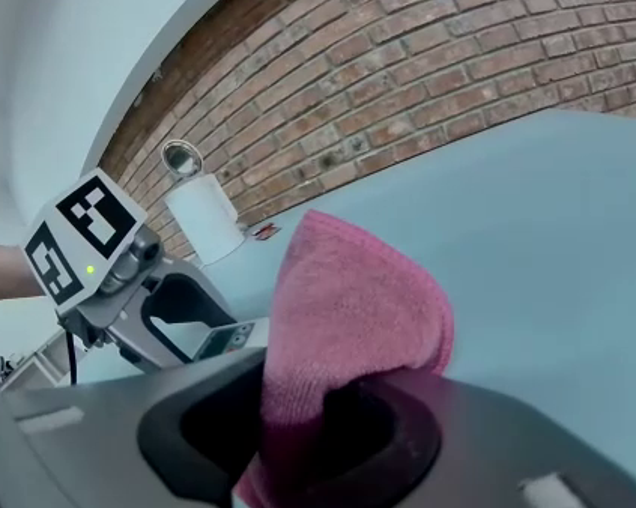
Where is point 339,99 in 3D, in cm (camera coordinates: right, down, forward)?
(6.0, -38.8, 50.7)

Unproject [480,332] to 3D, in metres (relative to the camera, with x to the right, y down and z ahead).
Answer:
(0.093, 0.046, 0.116)

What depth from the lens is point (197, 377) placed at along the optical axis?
69 millimetres

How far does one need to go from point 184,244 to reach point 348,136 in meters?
0.827

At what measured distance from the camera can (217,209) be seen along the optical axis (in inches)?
21.80

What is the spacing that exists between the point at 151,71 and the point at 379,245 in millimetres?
915

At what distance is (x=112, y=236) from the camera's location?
12.4 centimetres

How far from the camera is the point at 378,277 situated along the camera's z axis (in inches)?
3.91

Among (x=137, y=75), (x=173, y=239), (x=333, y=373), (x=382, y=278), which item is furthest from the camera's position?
(x=173, y=239)

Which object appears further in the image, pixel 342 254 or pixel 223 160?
pixel 223 160

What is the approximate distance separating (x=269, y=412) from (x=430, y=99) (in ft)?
2.093

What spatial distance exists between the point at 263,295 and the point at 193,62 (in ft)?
2.501

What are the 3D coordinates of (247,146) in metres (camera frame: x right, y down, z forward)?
(-0.212, -0.329, 0.629)

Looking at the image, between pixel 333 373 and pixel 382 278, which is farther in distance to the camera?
pixel 382 278

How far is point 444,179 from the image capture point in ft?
1.081

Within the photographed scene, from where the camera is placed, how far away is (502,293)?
127 mm

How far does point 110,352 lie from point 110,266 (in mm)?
419

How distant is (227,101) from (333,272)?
71.3cm

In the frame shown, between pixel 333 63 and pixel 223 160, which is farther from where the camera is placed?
pixel 223 160

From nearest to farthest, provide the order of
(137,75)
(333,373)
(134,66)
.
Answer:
(333,373), (134,66), (137,75)

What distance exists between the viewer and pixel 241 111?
0.575 meters

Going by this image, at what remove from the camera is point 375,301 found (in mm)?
94

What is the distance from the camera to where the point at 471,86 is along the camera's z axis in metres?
0.408
